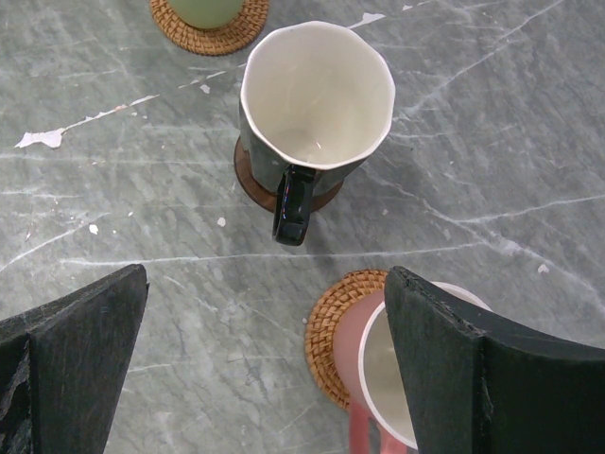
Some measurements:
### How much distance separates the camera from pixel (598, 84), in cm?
39.4 cm.

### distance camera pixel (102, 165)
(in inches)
12.1 in.

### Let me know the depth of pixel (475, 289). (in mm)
336 mm.

